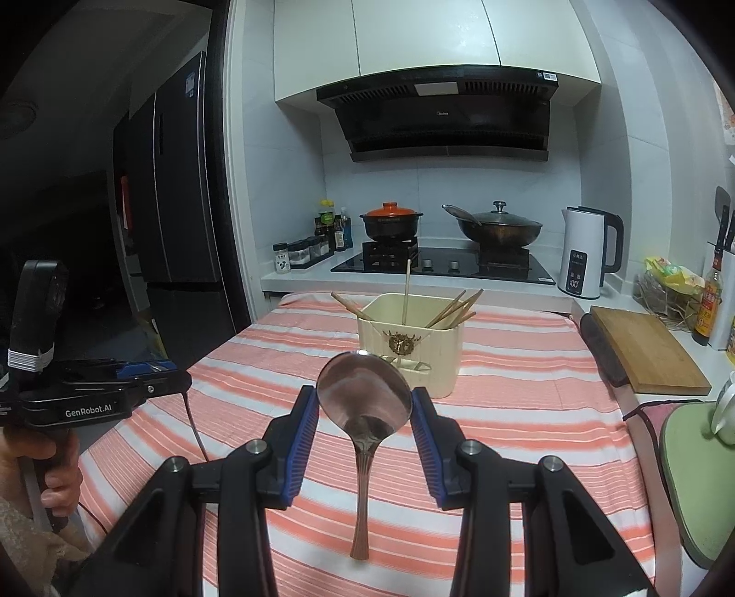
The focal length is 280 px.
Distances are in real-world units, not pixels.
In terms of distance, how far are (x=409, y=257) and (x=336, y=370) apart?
3.181 feet

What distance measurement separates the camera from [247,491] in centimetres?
6.1

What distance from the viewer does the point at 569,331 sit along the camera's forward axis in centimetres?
54.8

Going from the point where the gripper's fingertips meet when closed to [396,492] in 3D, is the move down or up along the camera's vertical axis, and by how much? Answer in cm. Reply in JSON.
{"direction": "down", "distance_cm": 16.9}

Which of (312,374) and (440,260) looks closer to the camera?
(312,374)

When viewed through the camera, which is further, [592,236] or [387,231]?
[387,231]

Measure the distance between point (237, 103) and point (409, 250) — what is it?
2.829 ft

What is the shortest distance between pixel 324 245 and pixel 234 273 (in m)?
0.431

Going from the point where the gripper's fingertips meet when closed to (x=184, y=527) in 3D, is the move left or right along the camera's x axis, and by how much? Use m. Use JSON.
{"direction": "left", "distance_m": 0.049}

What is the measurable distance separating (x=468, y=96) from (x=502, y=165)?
36.4 centimetres

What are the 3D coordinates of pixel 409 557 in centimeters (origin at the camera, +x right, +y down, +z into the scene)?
(4.7, 24.1, 20.4)

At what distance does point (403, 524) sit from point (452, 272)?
0.759m

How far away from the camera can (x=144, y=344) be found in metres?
2.250

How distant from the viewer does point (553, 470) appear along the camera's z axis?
6.2 centimetres

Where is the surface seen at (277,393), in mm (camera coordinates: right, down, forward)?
(-150, 135, 474)

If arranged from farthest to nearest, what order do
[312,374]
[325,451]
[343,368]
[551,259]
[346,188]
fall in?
[346,188] → [551,259] → [312,374] → [325,451] → [343,368]

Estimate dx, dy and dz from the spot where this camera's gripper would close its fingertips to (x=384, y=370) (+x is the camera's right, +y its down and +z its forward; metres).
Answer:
(0.008, -0.016, -0.019)

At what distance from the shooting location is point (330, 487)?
11.74 inches

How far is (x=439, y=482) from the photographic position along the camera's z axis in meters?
0.071

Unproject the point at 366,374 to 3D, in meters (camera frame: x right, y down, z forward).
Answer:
(0.002, 0.022, 0.109)

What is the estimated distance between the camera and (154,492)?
52 mm

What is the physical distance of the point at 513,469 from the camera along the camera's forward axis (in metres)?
0.070

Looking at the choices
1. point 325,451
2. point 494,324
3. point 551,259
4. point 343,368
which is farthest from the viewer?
point 551,259

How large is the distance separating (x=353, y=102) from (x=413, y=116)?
0.249 m

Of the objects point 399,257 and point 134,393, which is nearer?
point 134,393

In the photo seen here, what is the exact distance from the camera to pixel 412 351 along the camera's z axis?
1.359 feet

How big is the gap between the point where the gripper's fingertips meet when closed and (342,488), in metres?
0.238
